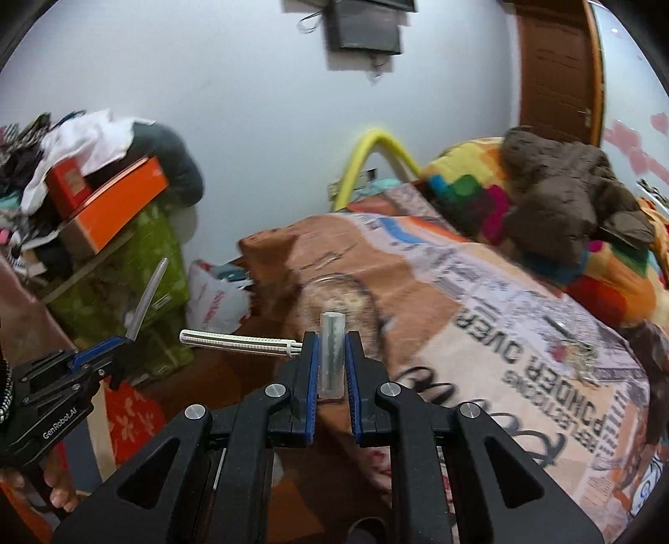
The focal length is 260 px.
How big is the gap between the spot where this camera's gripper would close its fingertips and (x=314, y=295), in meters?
0.244

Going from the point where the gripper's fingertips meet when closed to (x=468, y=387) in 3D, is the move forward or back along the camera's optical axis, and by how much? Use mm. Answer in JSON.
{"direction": "forward", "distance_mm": 138}

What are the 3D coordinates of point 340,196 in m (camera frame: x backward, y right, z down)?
(-1.224, 0.068, -0.392)

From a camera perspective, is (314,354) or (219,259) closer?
(314,354)

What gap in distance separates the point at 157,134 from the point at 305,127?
2.212 feet

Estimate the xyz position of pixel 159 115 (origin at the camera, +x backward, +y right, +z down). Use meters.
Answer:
(-0.663, -0.615, -0.594)

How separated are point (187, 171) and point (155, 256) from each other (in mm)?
344

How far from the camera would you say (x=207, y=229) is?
1034 millimetres

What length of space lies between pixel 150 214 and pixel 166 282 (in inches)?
7.34

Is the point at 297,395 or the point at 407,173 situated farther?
the point at 407,173

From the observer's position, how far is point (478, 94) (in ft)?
4.567

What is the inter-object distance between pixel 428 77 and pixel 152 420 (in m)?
2.104

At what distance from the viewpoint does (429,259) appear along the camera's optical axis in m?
0.443

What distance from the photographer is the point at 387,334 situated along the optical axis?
13.66 inches

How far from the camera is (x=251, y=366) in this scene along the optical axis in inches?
33.03

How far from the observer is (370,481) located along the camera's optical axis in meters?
0.288

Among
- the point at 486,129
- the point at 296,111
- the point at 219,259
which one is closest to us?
the point at 296,111

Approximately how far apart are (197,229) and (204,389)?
0.662 meters

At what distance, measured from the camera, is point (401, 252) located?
44.7 centimetres

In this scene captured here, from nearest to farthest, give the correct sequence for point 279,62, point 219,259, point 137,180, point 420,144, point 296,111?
1. point 137,180
2. point 279,62
3. point 296,111
4. point 219,259
5. point 420,144

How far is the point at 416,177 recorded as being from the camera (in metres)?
1.418

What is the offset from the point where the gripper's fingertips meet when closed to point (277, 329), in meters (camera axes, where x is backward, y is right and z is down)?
(-0.368, -0.098, 0.068)

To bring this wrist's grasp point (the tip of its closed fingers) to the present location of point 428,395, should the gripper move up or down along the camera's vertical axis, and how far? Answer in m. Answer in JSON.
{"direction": "down", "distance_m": 0.112}

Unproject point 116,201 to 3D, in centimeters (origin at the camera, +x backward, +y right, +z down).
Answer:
(-38.4, -43.6, -15.7)

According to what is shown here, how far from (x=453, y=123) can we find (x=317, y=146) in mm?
1106

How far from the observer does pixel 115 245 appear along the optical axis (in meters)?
0.443
